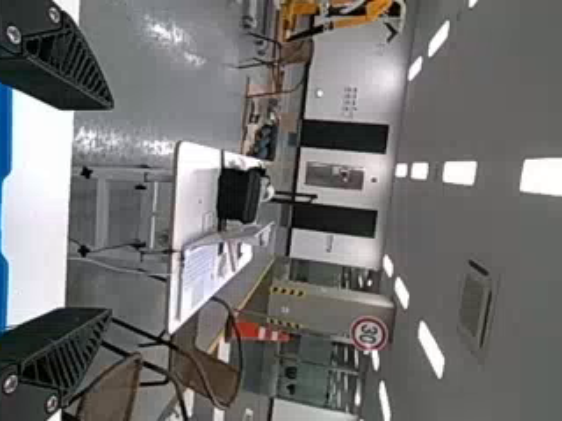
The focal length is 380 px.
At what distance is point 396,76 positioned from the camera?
820.8 cm

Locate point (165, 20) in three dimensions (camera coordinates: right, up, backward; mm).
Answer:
(-781, 1294, -2499)

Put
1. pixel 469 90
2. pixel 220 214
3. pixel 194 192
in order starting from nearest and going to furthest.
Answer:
pixel 194 192, pixel 220 214, pixel 469 90

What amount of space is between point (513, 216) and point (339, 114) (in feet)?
17.58

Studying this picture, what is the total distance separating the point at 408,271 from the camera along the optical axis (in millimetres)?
6809

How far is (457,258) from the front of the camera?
15.138 feet

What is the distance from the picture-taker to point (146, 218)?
7.521 feet

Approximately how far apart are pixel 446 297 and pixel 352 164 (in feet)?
13.48

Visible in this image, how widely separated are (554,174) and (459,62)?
10.003 feet

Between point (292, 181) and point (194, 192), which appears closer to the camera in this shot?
point (194, 192)

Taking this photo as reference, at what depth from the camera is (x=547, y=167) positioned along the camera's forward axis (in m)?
3.00

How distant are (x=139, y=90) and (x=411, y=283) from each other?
217.34 inches

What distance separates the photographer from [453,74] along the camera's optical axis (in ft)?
18.12

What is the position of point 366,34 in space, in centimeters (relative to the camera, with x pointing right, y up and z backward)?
(178.5, 375.2, -819.5)

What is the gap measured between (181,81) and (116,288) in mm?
1590

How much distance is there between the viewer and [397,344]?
6.94 metres

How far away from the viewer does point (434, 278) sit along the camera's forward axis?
534.1 cm

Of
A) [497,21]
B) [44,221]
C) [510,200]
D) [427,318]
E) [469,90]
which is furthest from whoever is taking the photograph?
[427,318]

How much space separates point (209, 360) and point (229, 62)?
2849mm

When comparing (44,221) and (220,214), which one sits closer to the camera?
(44,221)

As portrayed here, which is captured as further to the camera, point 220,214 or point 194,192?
point 220,214

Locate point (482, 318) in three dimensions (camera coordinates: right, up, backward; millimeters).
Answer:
(1889, -1024, -3754)

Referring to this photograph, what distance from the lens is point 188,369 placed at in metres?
1.99
